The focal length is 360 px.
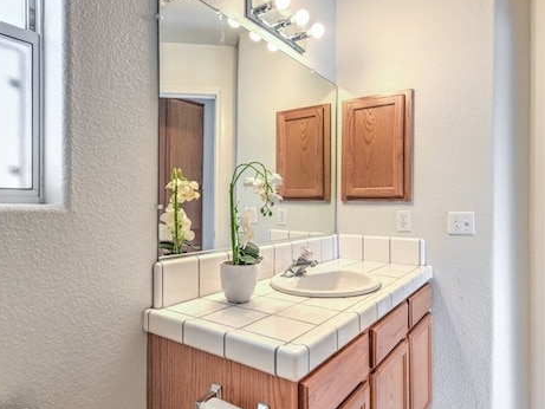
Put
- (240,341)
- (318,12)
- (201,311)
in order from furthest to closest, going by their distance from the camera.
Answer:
1. (318,12)
2. (201,311)
3. (240,341)

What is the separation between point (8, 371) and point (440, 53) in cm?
211

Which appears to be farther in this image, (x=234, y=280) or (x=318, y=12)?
(x=318, y=12)

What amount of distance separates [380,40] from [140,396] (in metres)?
2.02

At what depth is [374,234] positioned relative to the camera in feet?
6.60

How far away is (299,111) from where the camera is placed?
191 cm

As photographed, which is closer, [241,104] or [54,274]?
[54,274]

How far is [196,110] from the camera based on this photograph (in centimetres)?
132

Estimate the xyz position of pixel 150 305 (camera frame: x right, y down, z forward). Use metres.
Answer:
(-0.38, 0.31, 1.10)

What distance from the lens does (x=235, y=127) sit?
4.91 feet

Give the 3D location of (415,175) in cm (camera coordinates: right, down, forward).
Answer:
(75, -15, 189)

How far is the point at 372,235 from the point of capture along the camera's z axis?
2.01 metres

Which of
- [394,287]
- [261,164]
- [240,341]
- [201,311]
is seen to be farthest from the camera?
[261,164]

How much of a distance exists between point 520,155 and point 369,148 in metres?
0.71

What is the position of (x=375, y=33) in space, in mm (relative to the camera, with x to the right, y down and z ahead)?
(577, -957, 2028)

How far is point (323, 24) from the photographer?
2052mm

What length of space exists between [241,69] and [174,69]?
39 centimetres

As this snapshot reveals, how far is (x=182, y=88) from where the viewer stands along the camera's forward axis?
4.09 ft

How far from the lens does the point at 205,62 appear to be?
136cm

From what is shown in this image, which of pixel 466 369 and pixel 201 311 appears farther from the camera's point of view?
pixel 466 369

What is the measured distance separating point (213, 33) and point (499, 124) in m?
1.36

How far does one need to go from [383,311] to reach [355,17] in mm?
1701

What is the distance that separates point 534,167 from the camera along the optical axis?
1690mm
